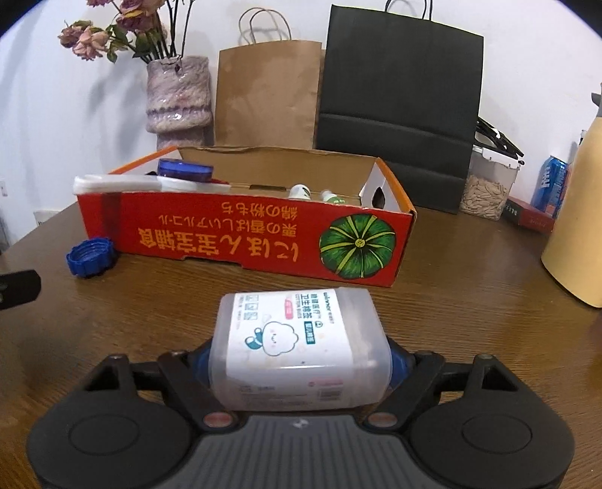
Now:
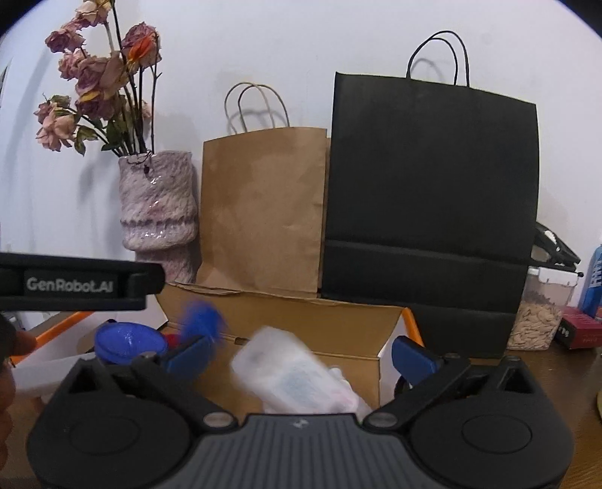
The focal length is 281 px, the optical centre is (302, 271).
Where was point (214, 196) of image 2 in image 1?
[229, 90]
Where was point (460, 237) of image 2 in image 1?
[417, 117]
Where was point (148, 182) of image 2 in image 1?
[177, 78]
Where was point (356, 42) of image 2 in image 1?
out of view
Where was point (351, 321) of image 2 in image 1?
[338, 167]
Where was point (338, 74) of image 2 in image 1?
[333, 6]
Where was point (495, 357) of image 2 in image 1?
[452, 213]
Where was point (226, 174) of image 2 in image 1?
[240, 73]
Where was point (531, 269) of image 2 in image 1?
[475, 147]
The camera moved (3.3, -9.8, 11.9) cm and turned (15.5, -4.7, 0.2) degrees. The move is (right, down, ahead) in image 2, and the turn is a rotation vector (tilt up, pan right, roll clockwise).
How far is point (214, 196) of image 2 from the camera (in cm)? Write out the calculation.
Match in image 1: (229, 90)
Lens distortion: too large to triangulate
Depth by eye ≈ 39.8 cm
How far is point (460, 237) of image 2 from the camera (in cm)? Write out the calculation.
Match in image 1: (417, 117)
Lens distortion: too large to triangulate
Depth by eye ≈ 26.8 cm
